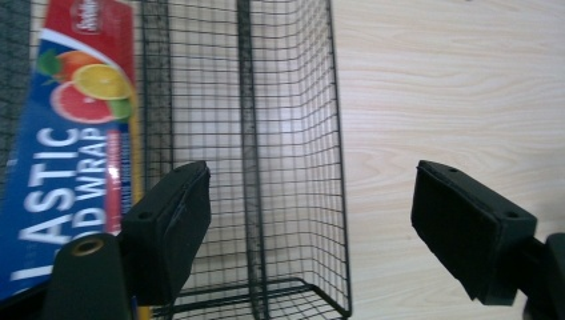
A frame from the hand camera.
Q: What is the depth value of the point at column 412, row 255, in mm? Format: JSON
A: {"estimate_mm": 371}
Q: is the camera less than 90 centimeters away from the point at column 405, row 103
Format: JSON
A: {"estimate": true}
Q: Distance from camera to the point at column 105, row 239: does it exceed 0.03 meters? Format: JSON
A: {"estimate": true}
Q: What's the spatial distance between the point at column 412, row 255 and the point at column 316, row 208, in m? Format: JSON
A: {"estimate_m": 0.147}
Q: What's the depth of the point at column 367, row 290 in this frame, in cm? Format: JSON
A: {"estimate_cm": 35.0}
